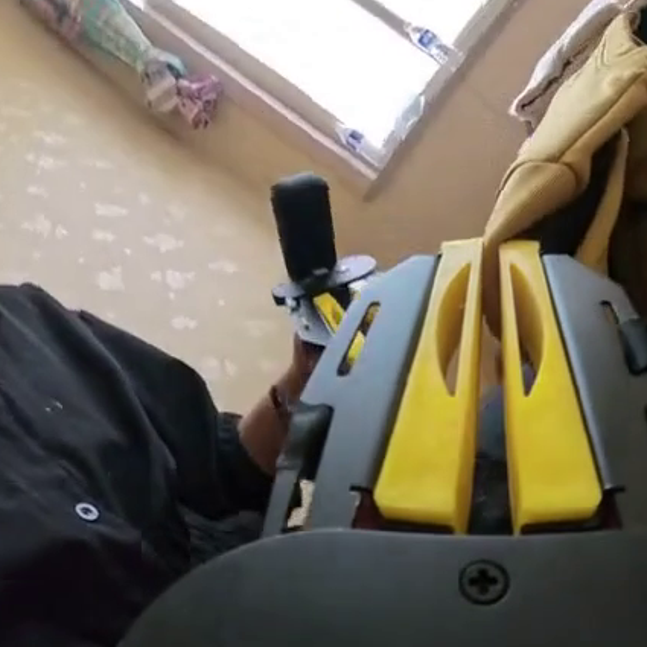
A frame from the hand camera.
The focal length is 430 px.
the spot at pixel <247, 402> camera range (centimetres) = 120
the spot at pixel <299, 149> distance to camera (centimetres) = 192
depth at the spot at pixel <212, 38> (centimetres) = 192
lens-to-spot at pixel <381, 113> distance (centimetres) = 179
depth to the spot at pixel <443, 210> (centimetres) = 178
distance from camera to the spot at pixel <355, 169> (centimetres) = 184
